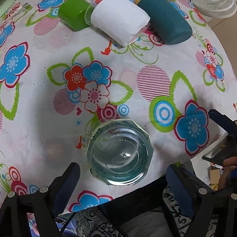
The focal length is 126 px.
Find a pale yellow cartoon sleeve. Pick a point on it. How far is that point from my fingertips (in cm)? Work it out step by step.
Where the fingertips would meet: at (122, 162), depth ≈ 13.1 cm
Pale yellow cartoon sleeve: at (120, 153), depth ≈ 10.6 cm
Forward = object depth - fingertip depth = 10.6 - 13.1 = -2.5 cm
Right of the fingertips ≈ -0.1 cm
Down from the fingertips ≈ -1.5 cm
Total distance = sqrt(forward^2 + right^2 + down^2) = sqrt((-2.5)^2 + (-0.1)^2 + (-1.5)^2) = 2.9 cm
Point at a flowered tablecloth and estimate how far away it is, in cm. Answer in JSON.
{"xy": [39, 114], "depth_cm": 15.5}
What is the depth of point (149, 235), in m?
0.274
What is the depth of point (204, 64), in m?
0.195
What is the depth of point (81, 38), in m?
0.155
